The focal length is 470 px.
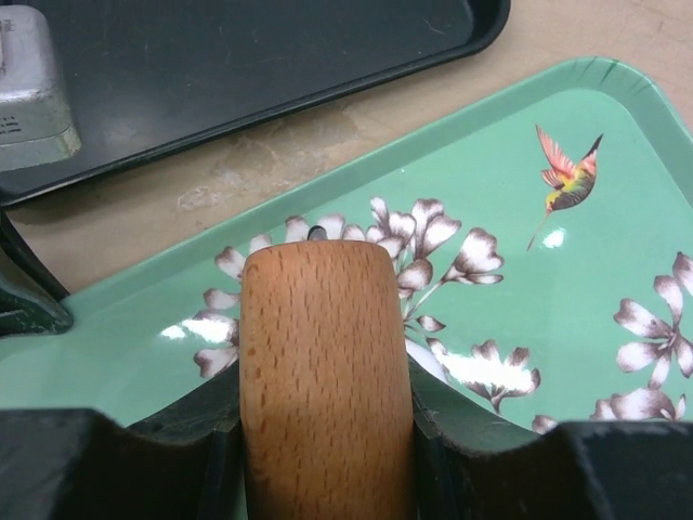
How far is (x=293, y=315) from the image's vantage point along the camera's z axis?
0.076m

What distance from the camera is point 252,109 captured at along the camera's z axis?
286mm

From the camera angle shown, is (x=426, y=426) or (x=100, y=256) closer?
(x=426, y=426)

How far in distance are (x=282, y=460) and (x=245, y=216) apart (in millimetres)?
211

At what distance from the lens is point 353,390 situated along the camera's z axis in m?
0.073

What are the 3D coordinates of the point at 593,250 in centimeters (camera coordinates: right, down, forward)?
(14.3, -0.5, 27.4)

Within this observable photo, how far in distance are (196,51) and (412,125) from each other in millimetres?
143

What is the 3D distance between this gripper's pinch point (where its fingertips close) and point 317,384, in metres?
0.076

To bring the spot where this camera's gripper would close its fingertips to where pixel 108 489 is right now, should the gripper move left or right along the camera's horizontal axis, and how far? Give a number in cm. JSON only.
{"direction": "left", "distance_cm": 1.6}

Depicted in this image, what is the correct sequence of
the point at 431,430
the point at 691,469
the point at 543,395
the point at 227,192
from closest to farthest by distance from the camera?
the point at 691,469
the point at 431,430
the point at 543,395
the point at 227,192

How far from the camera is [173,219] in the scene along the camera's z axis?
27.5 cm

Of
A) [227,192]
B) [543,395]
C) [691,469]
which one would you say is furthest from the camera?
[227,192]

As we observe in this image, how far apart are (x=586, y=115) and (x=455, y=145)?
8.3cm

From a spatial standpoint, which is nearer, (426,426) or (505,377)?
(426,426)

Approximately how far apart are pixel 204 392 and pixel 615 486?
3.06 inches

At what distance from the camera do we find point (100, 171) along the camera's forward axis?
0.266 metres

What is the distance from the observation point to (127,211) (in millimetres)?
276

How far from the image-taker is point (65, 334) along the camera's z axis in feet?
0.855

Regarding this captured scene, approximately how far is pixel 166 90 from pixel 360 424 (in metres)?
0.277

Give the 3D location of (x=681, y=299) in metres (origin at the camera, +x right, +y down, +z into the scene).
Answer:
(0.191, 0.023, 0.269)

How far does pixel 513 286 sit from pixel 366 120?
0.430ft

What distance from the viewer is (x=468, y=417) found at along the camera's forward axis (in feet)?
0.268

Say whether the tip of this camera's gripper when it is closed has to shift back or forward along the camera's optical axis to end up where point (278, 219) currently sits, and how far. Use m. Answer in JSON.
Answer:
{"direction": "forward", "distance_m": 0.126}

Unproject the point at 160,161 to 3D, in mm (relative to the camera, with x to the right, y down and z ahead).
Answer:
(-113, -59, 282)

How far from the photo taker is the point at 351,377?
74mm

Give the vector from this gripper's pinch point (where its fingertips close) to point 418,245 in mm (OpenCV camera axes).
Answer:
(47, -37, 125)
